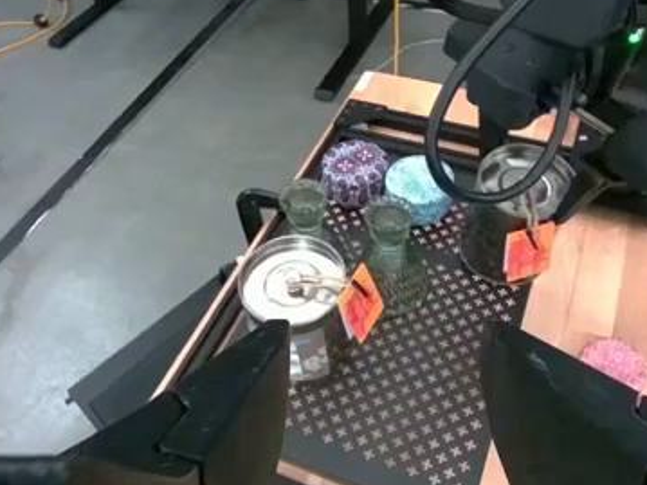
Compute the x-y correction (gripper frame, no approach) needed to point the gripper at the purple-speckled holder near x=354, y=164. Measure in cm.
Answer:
right by 1.1 cm, down by 6.1 cm
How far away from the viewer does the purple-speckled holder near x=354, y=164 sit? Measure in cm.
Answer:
54.4 cm
